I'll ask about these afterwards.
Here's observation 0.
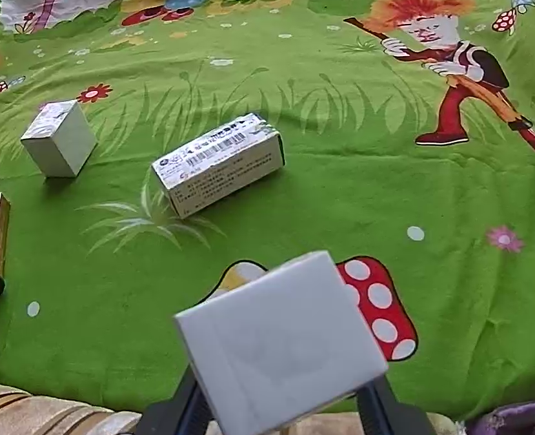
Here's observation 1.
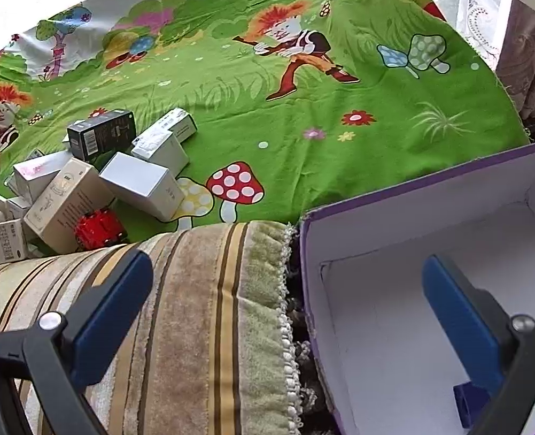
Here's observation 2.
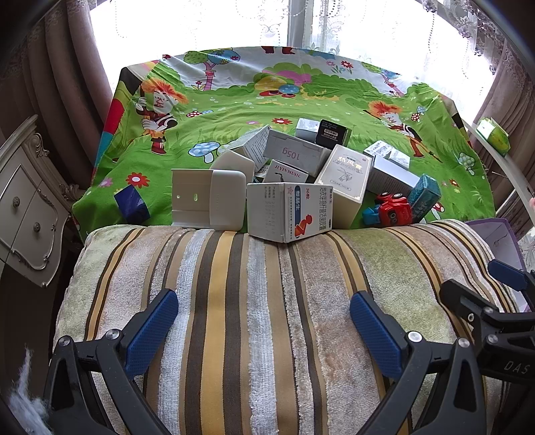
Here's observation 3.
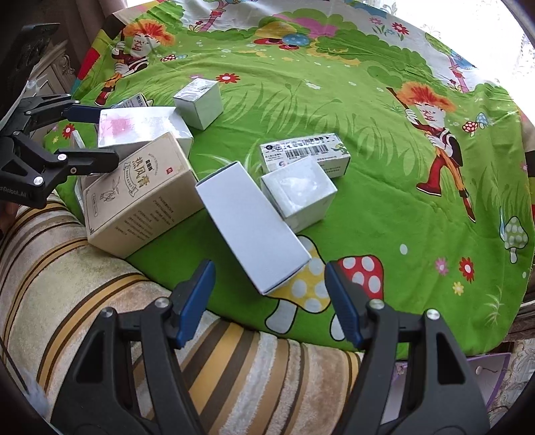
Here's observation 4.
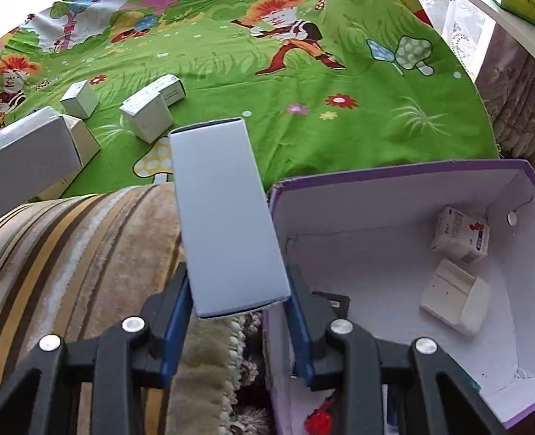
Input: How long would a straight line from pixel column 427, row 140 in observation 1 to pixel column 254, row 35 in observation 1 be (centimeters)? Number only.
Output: 35.9
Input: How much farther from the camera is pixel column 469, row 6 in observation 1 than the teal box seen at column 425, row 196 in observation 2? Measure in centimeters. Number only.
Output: 48.2
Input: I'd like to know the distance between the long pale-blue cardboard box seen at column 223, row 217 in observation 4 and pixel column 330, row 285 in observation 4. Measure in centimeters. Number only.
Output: 22.5
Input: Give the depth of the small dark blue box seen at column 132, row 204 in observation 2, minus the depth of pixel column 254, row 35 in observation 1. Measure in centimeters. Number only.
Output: -30.5
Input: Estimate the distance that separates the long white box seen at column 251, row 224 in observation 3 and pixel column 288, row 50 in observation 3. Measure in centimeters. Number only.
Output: 37.3
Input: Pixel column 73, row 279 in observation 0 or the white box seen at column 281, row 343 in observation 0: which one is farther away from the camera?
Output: pixel column 73, row 279 in observation 0
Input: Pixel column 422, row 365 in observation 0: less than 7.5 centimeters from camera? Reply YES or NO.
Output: NO
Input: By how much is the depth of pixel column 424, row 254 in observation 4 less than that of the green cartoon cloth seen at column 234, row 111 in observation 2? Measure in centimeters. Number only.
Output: 9.3
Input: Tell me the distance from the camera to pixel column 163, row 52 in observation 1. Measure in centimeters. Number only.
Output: 54.0
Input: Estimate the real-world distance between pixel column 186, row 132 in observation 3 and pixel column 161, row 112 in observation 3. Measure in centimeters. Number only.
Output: 4.4
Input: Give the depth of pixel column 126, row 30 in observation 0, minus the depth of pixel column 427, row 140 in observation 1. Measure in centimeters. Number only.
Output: 15.3
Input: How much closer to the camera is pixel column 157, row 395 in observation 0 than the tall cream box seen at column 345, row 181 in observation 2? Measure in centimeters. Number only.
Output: 2.8
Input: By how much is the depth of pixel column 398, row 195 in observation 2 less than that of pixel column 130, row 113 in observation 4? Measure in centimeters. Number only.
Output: 6.0
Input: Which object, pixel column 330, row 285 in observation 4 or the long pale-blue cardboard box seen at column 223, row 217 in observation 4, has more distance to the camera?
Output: pixel column 330, row 285 in observation 4
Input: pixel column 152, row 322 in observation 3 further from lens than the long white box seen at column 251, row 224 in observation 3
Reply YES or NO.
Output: NO
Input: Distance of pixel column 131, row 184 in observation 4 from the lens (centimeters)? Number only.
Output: 26.8
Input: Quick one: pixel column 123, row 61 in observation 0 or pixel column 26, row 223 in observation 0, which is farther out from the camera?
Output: pixel column 123, row 61 in observation 0
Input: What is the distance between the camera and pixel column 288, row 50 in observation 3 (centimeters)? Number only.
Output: 31.4
